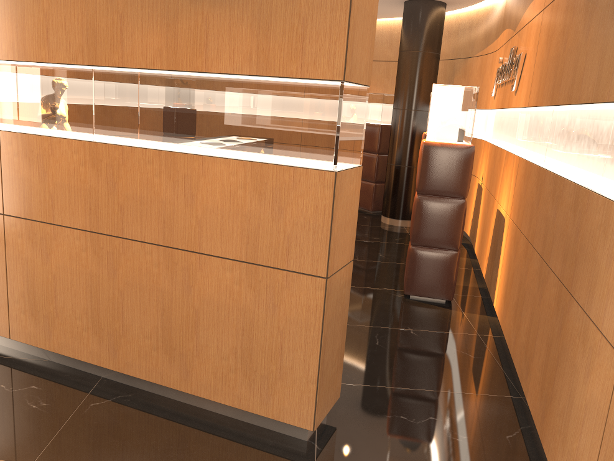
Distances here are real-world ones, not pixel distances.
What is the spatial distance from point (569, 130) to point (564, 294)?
3.14ft

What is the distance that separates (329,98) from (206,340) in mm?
1449

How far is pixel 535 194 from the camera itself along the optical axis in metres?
3.78

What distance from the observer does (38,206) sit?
3.30 meters

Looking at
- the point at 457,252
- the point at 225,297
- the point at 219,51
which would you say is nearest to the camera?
the point at 219,51

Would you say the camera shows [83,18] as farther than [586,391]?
Yes

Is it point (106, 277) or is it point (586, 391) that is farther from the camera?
point (106, 277)

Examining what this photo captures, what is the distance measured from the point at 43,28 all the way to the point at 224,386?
7.21ft

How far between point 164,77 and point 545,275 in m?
2.40

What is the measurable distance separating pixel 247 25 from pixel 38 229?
1.81 metres

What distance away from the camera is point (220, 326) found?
9.66 feet

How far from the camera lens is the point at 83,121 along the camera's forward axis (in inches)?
120

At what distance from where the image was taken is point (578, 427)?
2.35m

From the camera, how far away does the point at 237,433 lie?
2948 millimetres

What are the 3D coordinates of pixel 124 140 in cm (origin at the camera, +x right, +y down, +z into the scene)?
(-98, -48, 297)

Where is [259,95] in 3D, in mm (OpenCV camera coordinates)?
(-224, -641, 2623)

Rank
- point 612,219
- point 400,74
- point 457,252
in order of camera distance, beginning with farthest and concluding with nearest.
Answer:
1. point 400,74
2. point 457,252
3. point 612,219

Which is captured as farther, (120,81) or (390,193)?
(390,193)

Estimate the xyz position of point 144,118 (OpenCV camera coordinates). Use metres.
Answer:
(-0.85, -0.59, 2.90)

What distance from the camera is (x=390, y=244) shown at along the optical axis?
7387 millimetres

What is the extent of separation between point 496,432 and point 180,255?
205cm

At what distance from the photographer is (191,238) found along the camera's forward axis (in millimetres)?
2915

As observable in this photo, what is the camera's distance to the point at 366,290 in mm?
5420
